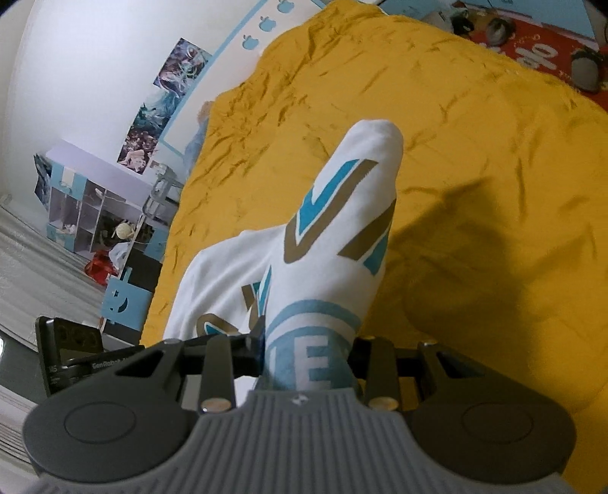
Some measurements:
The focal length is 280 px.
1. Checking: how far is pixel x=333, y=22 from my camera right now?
around 98.4 cm
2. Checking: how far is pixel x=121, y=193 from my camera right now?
around 214.6 cm
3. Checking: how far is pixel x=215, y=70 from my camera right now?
around 158.1 cm
